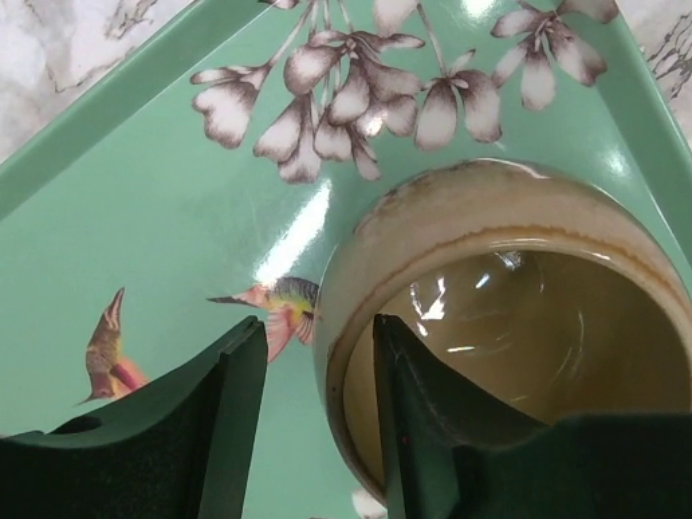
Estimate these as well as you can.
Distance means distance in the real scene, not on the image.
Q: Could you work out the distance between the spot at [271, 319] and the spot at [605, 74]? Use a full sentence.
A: The direct distance between the spot at [271, 319] and the spot at [605, 74] works out to 15.2 cm.
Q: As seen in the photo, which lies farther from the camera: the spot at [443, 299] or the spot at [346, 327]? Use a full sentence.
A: When the spot at [443, 299] and the spot at [346, 327] are compared by camera distance, the farther is the spot at [443, 299].
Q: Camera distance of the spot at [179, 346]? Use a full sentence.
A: The photo places the spot at [179, 346] at a depth of 22.8 cm.
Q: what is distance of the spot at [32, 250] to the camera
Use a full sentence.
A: The distance from the camera to the spot at [32, 250] comes out to 22.4 cm.
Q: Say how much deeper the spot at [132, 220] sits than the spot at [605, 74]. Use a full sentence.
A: In this image, the spot at [132, 220] is behind the spot at [605, 74] by roughly 4.1 cm.
